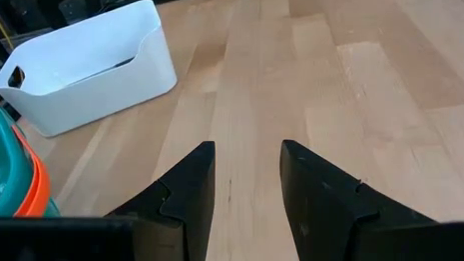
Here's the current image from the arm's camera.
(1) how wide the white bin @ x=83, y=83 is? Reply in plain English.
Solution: About 183 millimeters, judging by the image.
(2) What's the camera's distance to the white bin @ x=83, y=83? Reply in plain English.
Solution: I'd estimate 353 millimeters.
